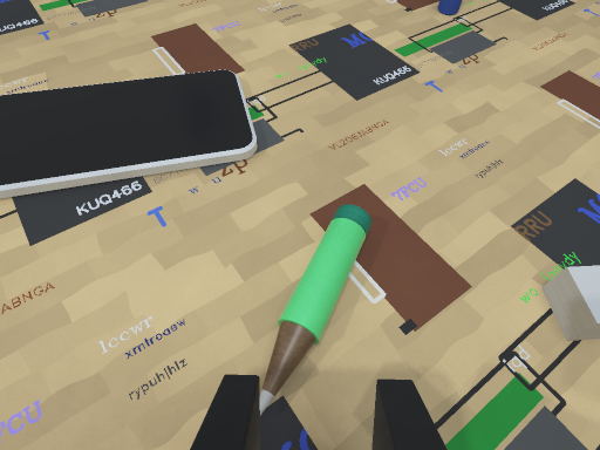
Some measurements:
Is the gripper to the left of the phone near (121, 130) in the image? no
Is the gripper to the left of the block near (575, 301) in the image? yes
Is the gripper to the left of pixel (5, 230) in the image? no
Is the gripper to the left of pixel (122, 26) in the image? no
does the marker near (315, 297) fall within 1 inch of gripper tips no
